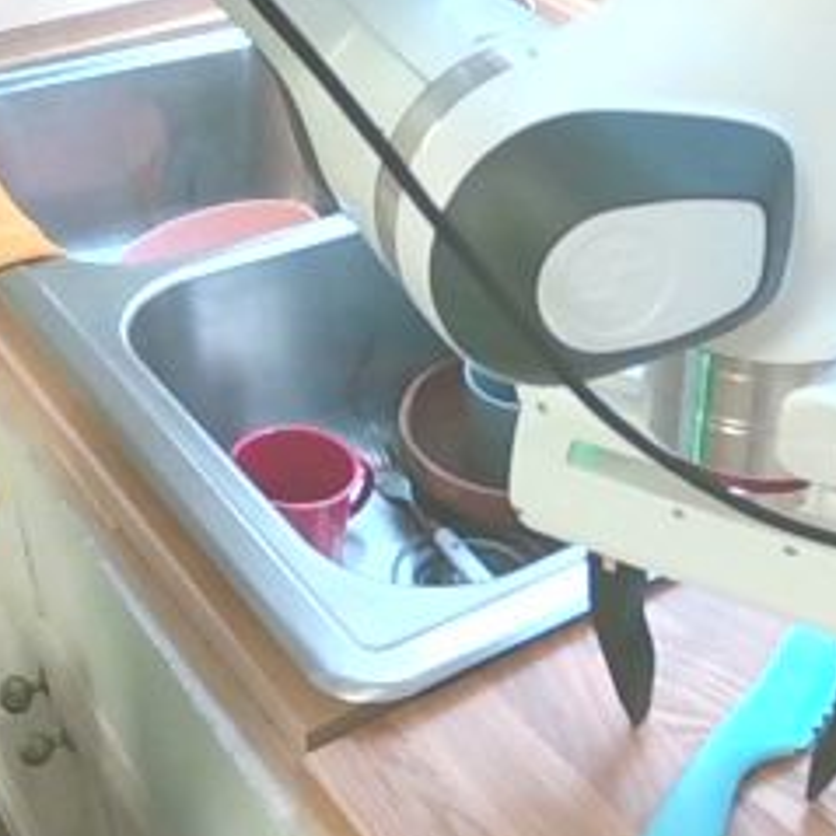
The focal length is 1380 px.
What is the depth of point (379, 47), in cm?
44.5
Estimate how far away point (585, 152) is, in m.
0.367
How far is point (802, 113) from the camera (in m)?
0.391
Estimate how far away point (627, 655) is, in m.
0.589
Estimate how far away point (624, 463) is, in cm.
53.1
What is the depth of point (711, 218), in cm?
37.9
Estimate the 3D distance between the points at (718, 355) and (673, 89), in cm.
10.0
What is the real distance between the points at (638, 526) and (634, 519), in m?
0.003
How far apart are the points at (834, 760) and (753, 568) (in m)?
0.095
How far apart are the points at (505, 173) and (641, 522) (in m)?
0.207
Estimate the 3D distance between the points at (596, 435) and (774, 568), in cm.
8.2
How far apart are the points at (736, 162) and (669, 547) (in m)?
0.196
